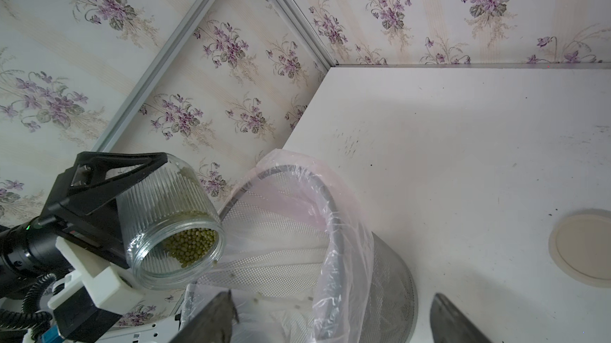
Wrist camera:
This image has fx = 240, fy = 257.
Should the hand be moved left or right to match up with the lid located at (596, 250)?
right
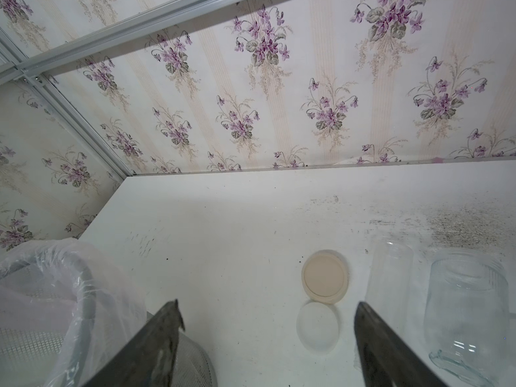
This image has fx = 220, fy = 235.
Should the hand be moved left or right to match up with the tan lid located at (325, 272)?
right
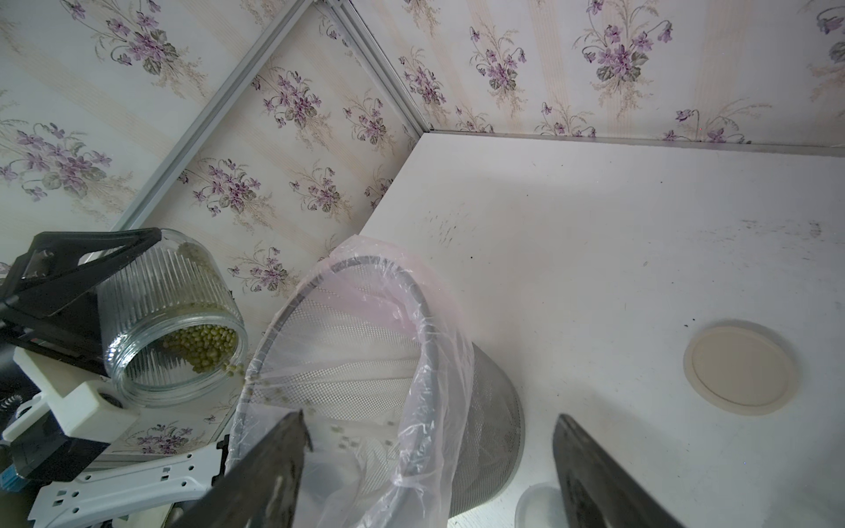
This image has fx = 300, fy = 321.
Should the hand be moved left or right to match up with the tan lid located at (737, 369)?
right
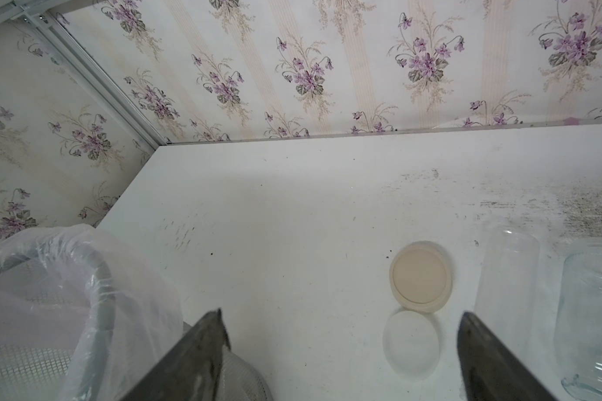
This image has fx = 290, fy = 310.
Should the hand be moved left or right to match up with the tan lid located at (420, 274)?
right
